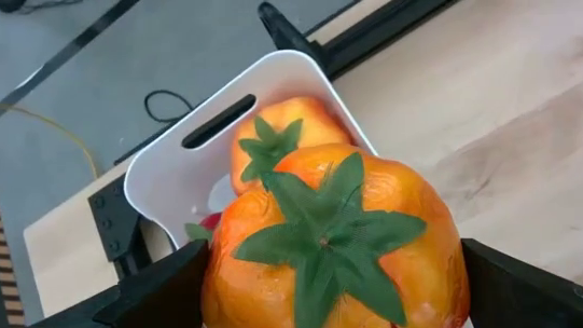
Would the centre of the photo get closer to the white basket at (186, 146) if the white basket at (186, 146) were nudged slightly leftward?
no
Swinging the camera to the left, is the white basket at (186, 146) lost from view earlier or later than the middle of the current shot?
later
